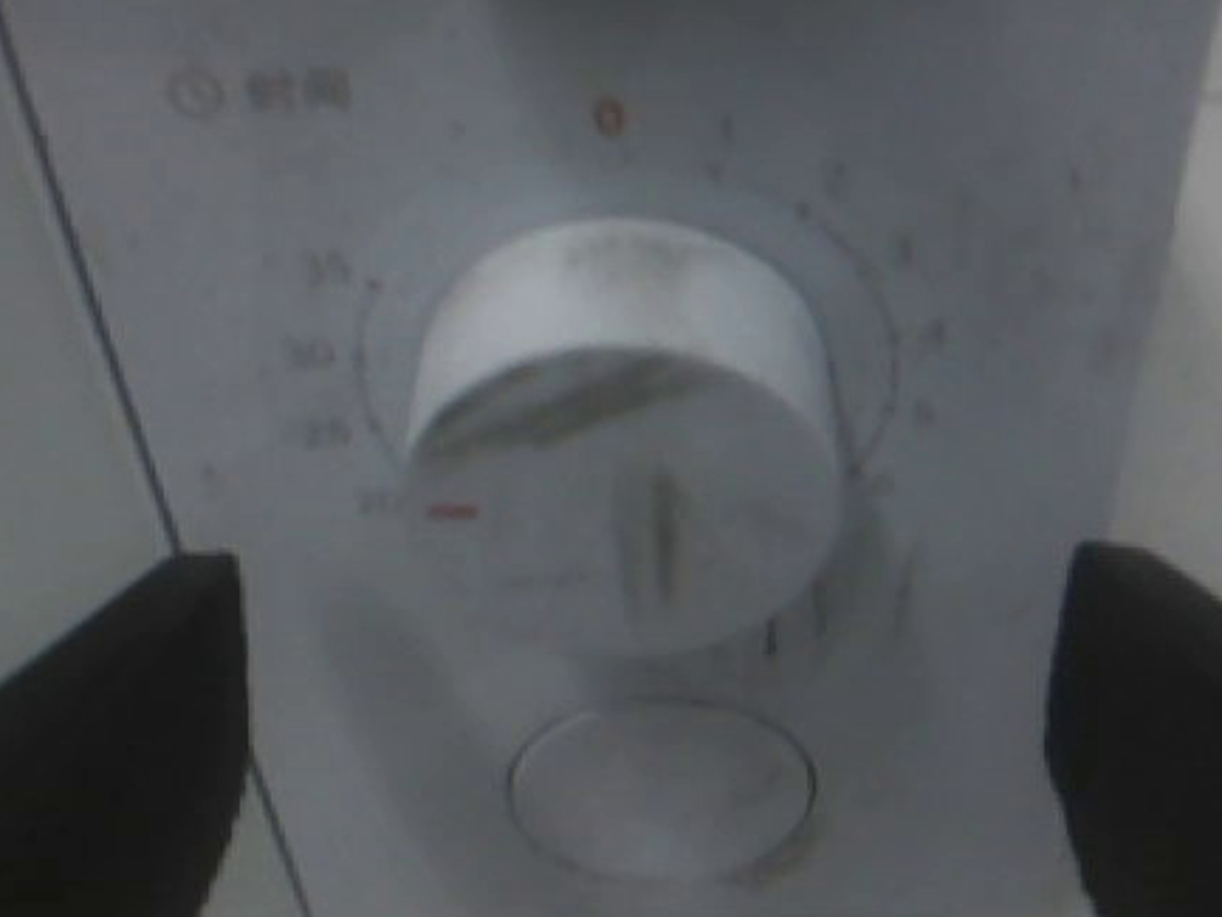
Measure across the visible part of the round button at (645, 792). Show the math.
True span ~ 3.5 cm
Endpoints: (512, 792), (814, 792)
Span in pixels = 814 - 512 = 302 px
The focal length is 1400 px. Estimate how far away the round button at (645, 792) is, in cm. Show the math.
Depth = focal length * true span / span in pixels = 1400 * 3.5 / 302 = 16.2 cm
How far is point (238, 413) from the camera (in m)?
0.13
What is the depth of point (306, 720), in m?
0.16
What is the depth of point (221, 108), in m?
0.11
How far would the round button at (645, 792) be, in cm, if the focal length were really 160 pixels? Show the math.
Depth = focal length * true span / span in pixels = 160 * 3.5 / 302 = 1.9 cm
